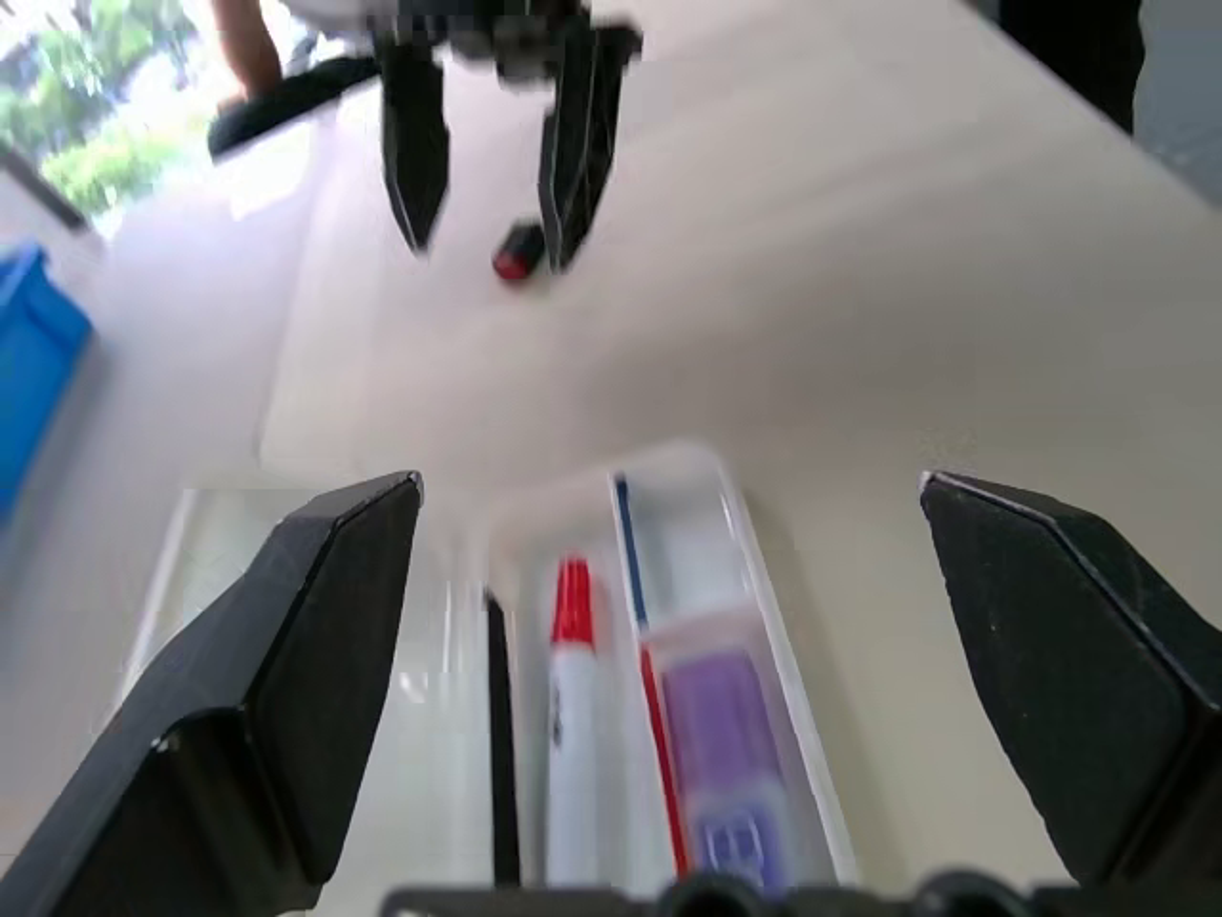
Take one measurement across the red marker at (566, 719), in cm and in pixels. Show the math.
Real span: about 1.3 cm
Endpoints: (549, 720), (597, 719)
Span in pixels = sqrt((597 - 549)^2 + (720 - 719)^2) = 48 px
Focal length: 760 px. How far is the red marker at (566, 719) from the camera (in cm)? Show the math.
Depth = focal length * real span / span in pixels = 760 * 1.3 / 48 = 20.6 cm
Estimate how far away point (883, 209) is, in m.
0.303
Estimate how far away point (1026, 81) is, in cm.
32.0
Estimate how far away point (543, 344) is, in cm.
33.2
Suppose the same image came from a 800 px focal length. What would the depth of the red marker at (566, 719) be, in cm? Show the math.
Depth = focal length * real span / span in pixels = 800 * 1.3 / 48 = 21.7 cm
